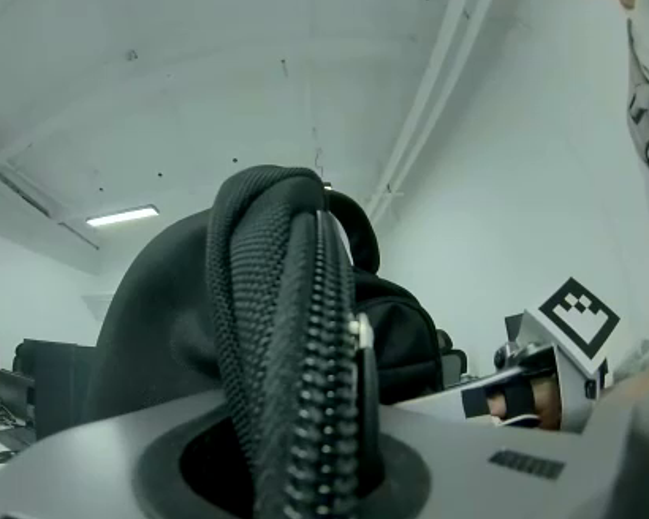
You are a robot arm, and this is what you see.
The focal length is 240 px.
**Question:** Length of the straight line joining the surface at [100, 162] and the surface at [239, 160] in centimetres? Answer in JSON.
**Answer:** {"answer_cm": 182}

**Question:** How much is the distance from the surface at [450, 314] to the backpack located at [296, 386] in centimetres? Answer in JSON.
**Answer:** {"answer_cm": 273}

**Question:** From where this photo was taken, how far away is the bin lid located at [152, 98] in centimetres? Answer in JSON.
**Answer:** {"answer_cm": null}

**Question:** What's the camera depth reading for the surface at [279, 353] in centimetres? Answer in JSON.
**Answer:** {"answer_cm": 7}

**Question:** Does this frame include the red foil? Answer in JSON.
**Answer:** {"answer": false}

